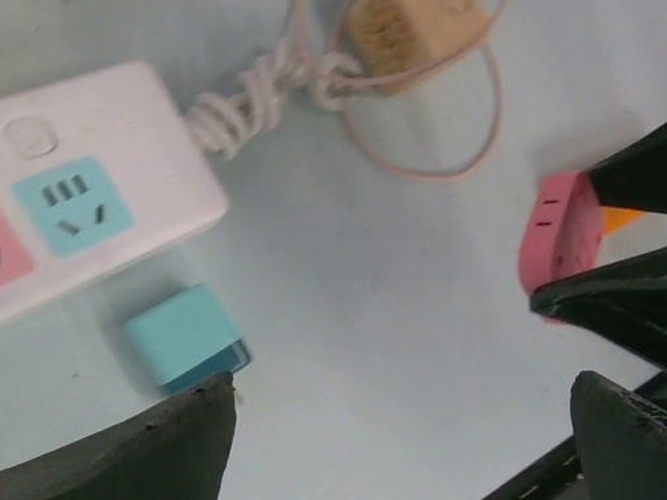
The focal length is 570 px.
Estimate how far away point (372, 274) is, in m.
0.344
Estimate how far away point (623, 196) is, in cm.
27.8
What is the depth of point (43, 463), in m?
0.087
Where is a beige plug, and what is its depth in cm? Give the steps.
Position in the image: (409, 28)
Edges: (349, 33), (477, 33)
Size in the image = 477 - 349 = 128 px
Real size: about 7.7 cm
Distance = focal length * real size / size in the image = 570 * 7.7 / 128 = 34.3 cm
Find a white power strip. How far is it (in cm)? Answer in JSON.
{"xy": [9, 197], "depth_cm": 22.2}
